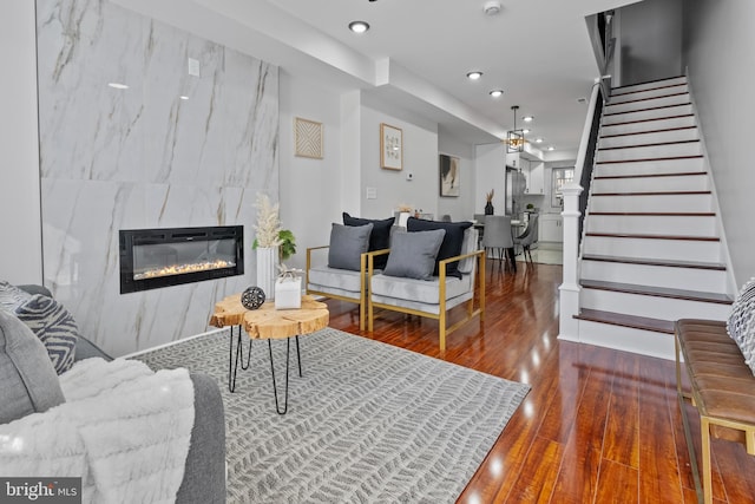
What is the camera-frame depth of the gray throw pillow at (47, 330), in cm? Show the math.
Opposite edges: (29, 295), (75, 360)
Physical size parallel to the image plane: about 26.3 cm
Size in pixels = sqrt((75 - 29)^2 + (360 - 295)^2) = 80 px
Focal length: about 380 px
Distance from the camera = focal length * physical size / size in pixels = 380 * 26.3 / 80 = 124.9 cm
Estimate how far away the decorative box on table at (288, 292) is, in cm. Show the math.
Opposite edges: (288, 275), (288, 309)
Physical size parallel to the image plane: about 19.0 cm
Size in pixels = 309 - 275 = 34 px
Distance from the camera = focal length * physical size / size in pixels = 380 * 19.0 / 34 = 212.4 cm
